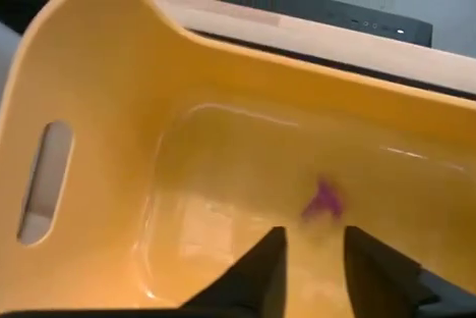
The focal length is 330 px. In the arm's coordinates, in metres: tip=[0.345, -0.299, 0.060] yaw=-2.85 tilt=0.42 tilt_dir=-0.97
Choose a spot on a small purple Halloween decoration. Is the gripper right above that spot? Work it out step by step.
Small purple Halloween decoration: at (321, 199)
Where the gripper would land: (325, 224)
Gap right in the image ≈ -0.002 m
Gap up in the image ≈ 0.012 m
Image right, in the arm's axes = (cos(yaw), sin(yaw)) = (cos(-2.85), sin(-2.85)) = (-0.958, -0.287)
Image up, in the arm's axes = (-sin(yaw), cos(yaw)) = (0.287, -0.958)
Move = gap right × image right + gap up × image up = -0.002 × (-0.958, -0.287) + 0.012 × (0.287, -0.958) = (0.005, -0.011) m
Target = tip + move = (0.345, -0.299) + (0.005, -0.011) = (0.350, -0.310) m
Length of the move = √(0.005² + (-0.011)²) = 0.012 m
Lined up (within 0.02 m)? 0.012 < 0.02, so yes
